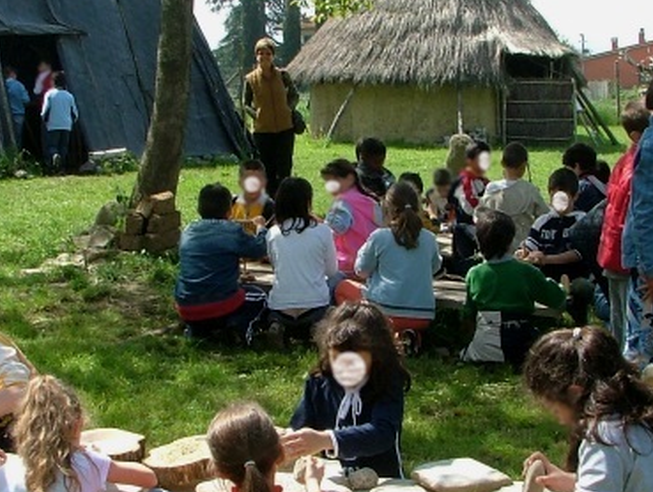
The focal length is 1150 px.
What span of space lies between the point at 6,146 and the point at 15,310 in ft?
30.3

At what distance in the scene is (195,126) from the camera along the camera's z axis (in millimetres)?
18814

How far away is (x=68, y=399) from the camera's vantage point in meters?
3.72

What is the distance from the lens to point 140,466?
163 inches

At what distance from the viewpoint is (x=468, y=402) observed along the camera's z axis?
6512mm

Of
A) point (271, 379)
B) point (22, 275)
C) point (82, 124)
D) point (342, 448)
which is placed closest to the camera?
point (342, 448)

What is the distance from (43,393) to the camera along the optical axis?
3694 millimetres

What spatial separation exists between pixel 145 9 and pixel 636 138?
47.4 ft

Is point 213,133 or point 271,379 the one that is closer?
point 271,379

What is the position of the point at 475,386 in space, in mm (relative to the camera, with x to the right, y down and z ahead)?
(884, 837, 6802)

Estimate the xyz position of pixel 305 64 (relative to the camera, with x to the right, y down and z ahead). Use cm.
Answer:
(-46, -395, 2507)

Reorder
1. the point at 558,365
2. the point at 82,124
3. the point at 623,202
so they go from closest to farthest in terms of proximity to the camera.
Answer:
the point at 558,365
the point at 623,202
the point at 82,124

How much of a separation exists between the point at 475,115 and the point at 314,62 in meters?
3.81

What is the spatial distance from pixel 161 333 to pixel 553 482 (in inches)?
178

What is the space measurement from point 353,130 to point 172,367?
17.5m

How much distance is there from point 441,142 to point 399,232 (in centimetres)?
1671

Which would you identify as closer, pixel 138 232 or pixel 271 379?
pixel 271 379

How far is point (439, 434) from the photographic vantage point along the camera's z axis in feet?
19.6

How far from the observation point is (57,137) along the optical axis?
56.2 ft

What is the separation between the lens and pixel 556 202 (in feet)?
25.8

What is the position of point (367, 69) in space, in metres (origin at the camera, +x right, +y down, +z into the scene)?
(0.84, -3.61, 23.53)

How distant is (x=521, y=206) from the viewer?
8.45 meters

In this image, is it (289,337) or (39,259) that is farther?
(39,259)
